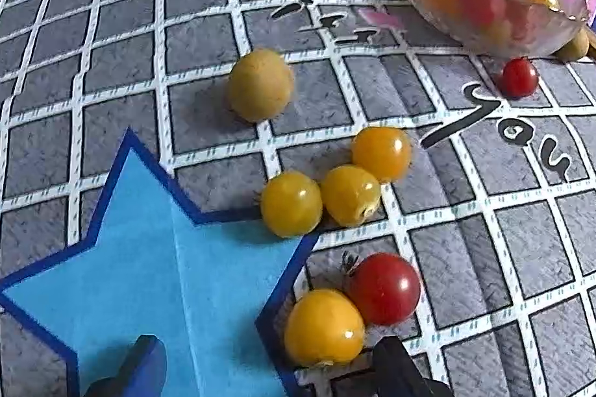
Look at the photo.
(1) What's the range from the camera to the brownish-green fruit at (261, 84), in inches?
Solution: 5 in
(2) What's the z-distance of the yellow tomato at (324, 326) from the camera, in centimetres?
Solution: 11 cm
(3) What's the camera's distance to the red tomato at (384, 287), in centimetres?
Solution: 11 cm
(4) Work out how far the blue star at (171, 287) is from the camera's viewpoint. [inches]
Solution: 5 in
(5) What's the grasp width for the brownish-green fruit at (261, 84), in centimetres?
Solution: 3 cm
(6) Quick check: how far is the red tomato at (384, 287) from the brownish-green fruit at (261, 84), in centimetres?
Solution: 8 cm
